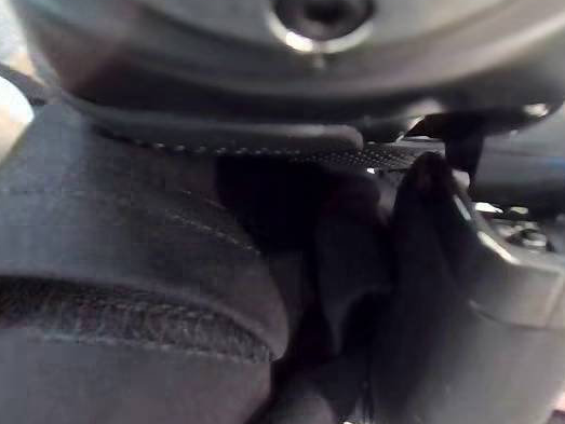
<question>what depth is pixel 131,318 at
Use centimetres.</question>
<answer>6.1 cm.</answer>
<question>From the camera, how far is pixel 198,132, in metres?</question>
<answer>Around 0.065 m.</answer>
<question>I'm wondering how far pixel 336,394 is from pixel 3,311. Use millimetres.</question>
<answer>Roughly 67 mm in a straight line.</answer>
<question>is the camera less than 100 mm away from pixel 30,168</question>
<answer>yes</answer>
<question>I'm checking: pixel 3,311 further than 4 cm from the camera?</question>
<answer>yes</answer>
